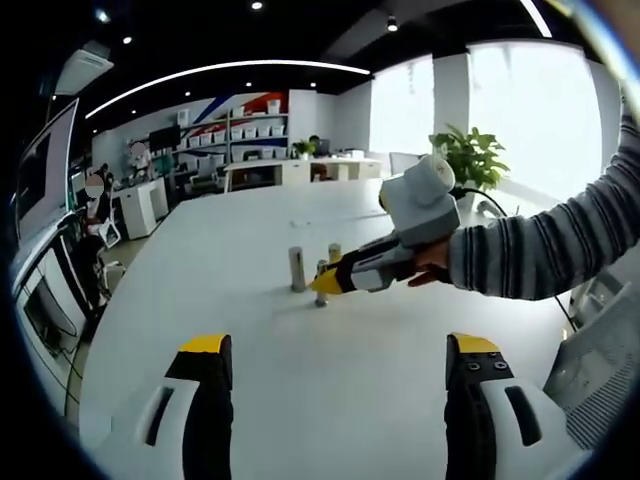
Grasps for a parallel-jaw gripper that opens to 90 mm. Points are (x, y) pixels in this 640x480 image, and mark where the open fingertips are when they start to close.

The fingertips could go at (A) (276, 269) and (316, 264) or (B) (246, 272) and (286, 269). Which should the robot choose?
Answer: A

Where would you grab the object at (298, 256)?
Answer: [[283, 270], [311, 268]]

